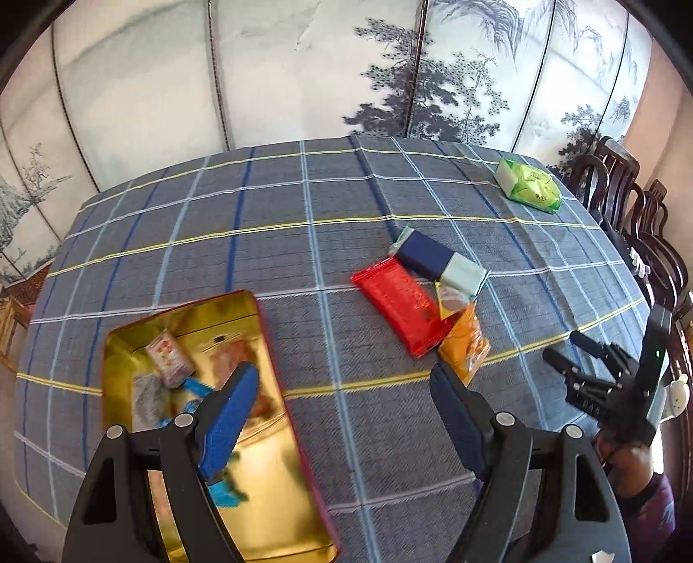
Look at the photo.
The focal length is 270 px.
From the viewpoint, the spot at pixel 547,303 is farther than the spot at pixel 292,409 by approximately 0.075m.
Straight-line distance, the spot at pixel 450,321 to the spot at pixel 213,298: 0.229m.
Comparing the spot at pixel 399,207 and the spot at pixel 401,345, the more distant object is the spot at pixel 399,207.
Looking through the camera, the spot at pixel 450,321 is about 0.255m away.
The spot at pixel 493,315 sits 0.279m from the camera.
